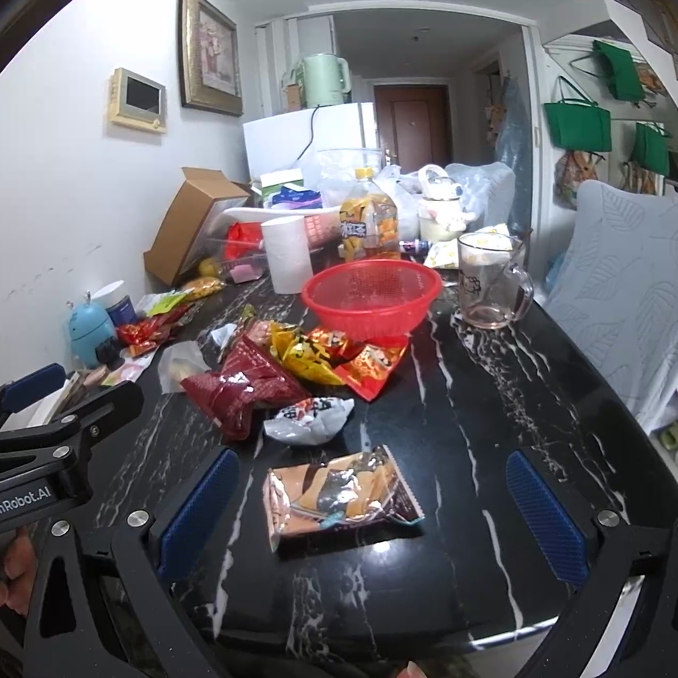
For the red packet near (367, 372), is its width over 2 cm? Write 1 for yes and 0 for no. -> 1
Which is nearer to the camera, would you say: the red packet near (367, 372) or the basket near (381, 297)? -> The red packet.
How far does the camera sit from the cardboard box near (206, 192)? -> ~55 cm.
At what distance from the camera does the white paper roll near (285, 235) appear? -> ~49 cm.
